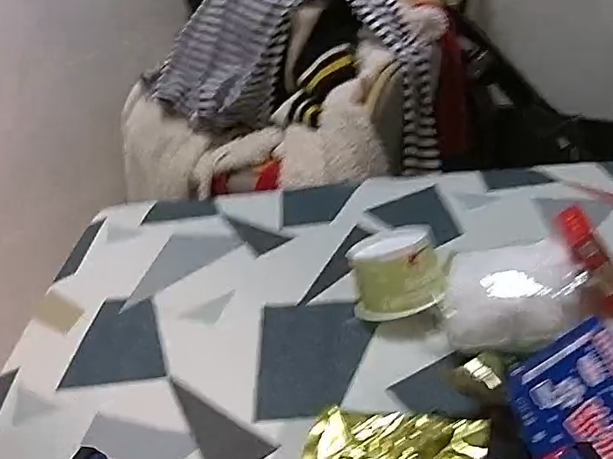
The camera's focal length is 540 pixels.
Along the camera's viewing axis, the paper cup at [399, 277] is 437mm out.
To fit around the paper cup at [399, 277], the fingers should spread 74mm.
